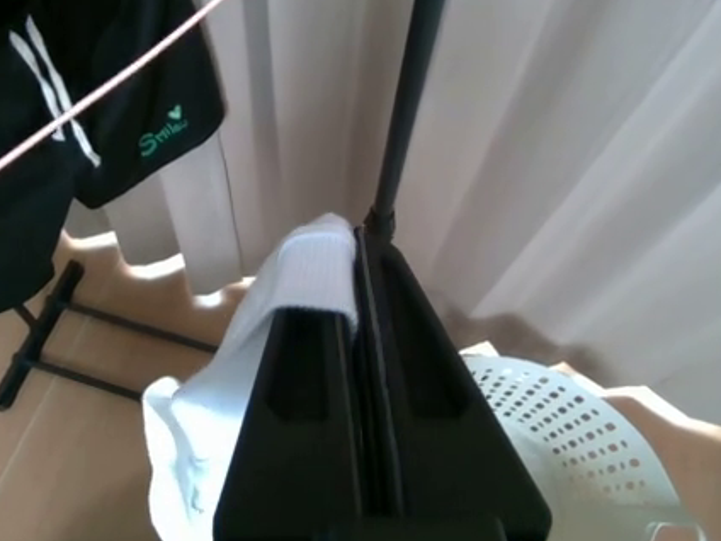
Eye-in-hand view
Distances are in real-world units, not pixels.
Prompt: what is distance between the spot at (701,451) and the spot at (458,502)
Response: 158.0 cm

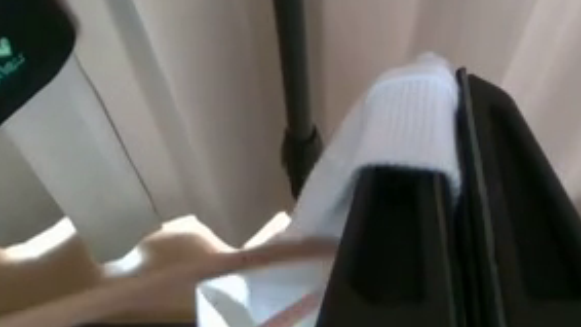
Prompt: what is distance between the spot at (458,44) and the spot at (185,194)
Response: 64.9 cm

